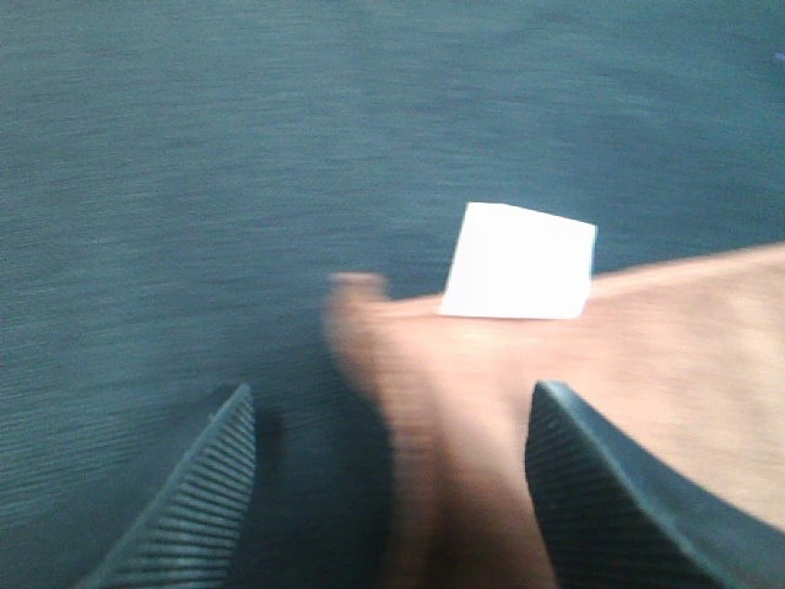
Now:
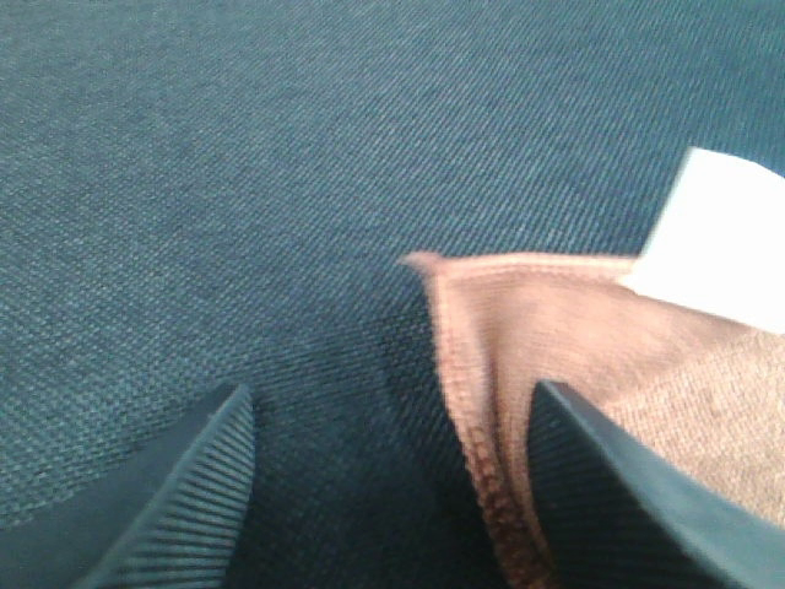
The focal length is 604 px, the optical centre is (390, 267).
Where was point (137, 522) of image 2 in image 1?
on the gripper
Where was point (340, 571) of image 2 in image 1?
out of view
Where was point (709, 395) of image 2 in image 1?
hidden
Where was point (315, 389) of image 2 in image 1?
hidden
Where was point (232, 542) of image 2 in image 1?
on the gripper
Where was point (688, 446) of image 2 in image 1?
hidden
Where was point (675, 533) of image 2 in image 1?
on the gripper
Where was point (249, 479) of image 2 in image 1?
on the gripper
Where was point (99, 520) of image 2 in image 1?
on the gripper
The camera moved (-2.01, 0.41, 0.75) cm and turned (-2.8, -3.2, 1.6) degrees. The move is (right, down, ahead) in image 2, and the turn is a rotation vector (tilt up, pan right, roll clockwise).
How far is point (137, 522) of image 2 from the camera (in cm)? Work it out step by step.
In image 1: it moves with the camera, so can't triangulate
Depth by eye ≈ 7.1 cm
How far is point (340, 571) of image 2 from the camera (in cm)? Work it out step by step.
In image 1: out of view, so can't triangulate
Depth by eye ≈ 11.9 cm
